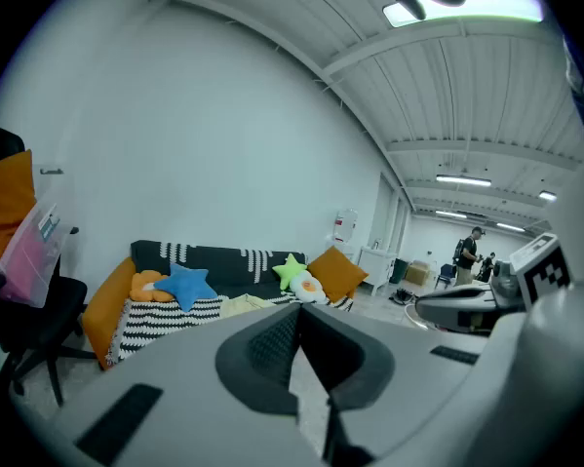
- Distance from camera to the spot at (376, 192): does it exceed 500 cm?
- No
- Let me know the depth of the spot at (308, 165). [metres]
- 1.464 m
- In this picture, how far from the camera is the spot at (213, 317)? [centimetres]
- 67.3 cm
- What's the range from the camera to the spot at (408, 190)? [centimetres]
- 357.6 cm
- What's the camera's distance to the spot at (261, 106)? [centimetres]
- 103.9 cm
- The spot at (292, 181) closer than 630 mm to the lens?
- No
